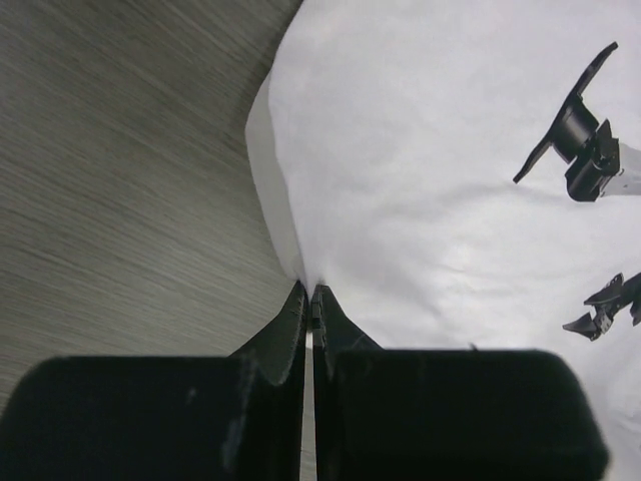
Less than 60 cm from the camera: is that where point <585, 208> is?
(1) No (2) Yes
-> (2)
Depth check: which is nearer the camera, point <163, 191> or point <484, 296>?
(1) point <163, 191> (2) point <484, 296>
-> (1)
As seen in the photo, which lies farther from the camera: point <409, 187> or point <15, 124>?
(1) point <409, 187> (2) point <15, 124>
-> (1)
